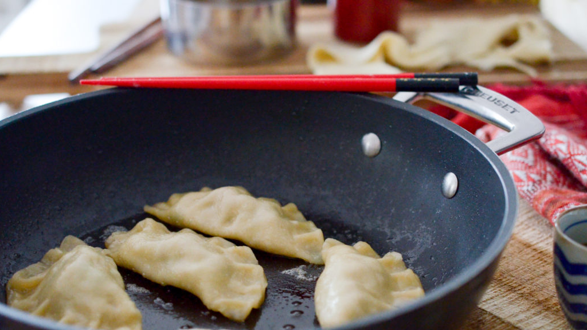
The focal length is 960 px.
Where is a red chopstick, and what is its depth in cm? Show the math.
Position in the image: (292, 81)
Edges: (81, 81), (458, 83)
Apparent size = sqrt((458 - 81)^2 + (83 - 81)^2) = 377 px
Physical size: about 21.4 cm
Depth = focal length * physical size / apparent size = 960 * 21.4 / 377 = 54.5 cm
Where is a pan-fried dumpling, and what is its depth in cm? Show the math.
Position in the image: (245, 220)
Edges: (145, 205), (323, 240)
Apparent size = sqrt((323 - 145)^2 + (240 - 205)^2) = 181 px
Physical size: about 10.2 cm
Depth = focal length * physical size / apparent size = 960 * 10.2 / 181 = 54.1 cm
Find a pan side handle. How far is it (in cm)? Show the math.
Position in the image: (489, 114)
Edges: (399, 93), (543, 134)
Apparent size = sqrt((543 - 399)^2 + (134 - 93)^2) = 150 px
Physical size: about 8.0 cm
Depth = focal length * physical size / apparent size = 960 * 8.0 / 150 = 51.2 cm
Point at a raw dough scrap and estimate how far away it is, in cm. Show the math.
Position in the image: (441, 49)
Edges: (308, 61), (550, 39)
Apparent size = sqrt((550 - 308)^2 + (61 - 39)^2) = 243 px
Physical size: about 18.5 cm
Depth = focal length * physical size / apparent size = 960 * 18.5 / 243 = 73.1 cm
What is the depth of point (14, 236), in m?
0.53
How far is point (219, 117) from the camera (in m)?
0.58
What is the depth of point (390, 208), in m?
0.56
